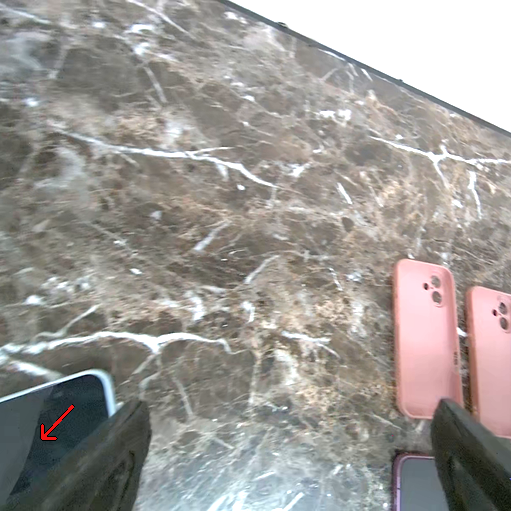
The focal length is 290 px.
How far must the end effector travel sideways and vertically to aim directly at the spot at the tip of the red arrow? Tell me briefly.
Slide 16.2cm left and 9.8cm down.
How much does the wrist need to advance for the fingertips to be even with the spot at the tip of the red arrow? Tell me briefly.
It's 5.9cm.
